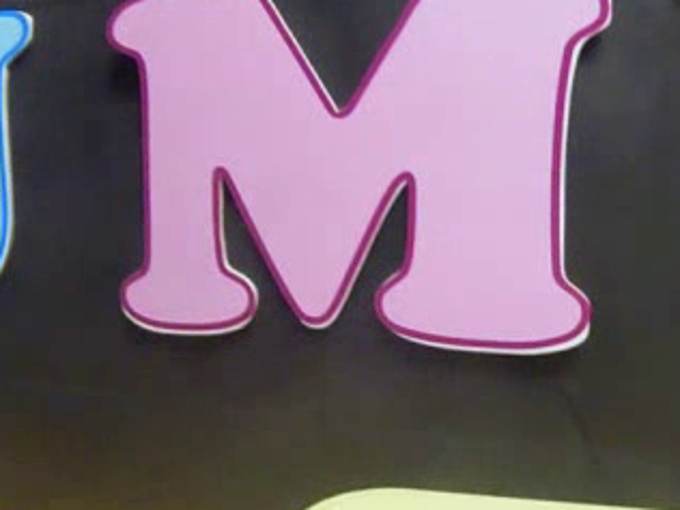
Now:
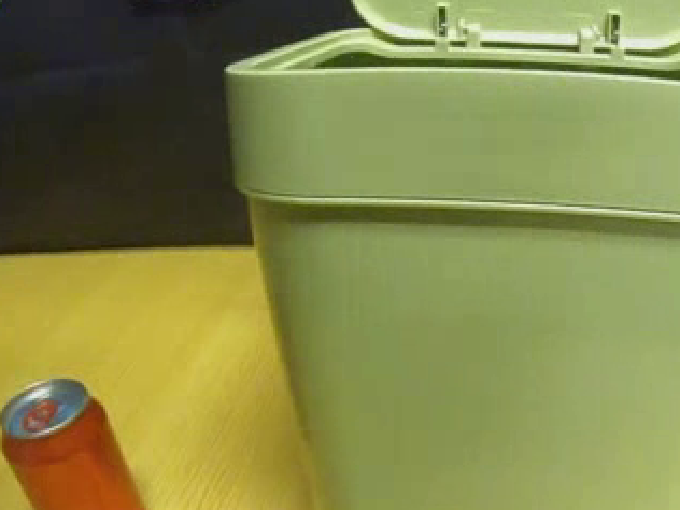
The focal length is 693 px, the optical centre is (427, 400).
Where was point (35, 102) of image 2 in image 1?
[29, 401]
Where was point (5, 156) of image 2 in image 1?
[1, 443]
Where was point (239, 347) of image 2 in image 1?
out of view
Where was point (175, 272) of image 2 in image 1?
out of view
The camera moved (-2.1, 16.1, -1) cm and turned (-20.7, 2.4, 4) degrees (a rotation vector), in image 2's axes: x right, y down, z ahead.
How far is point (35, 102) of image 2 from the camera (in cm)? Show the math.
Same point in image 1: (29, 401)
Lens distortion: too large to triangulate
Estimated depth ≈ 55.1 cm
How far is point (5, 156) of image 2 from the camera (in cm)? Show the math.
Same point in image 1: (1, 443)
Lens distortion: too large to triangulate
Estimated depth ≈ 60.8 cm
